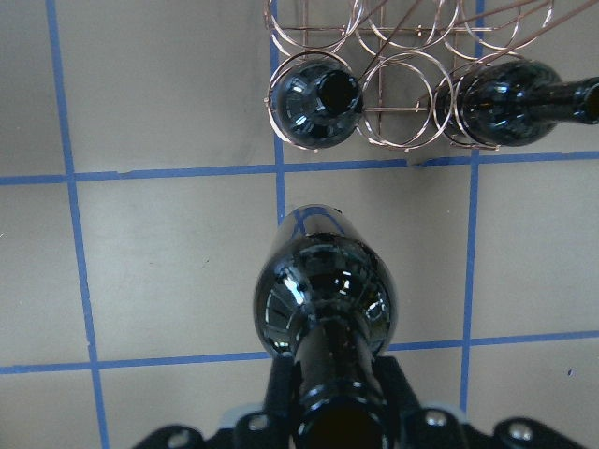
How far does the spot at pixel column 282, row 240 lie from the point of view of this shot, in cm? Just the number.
23.5

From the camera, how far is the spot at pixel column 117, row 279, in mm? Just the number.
530

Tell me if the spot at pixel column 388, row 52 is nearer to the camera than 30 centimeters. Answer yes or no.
No

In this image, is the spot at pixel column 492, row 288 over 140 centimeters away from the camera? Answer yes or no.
No

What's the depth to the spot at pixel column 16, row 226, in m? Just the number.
0.512

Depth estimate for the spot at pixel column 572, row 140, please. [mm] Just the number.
528

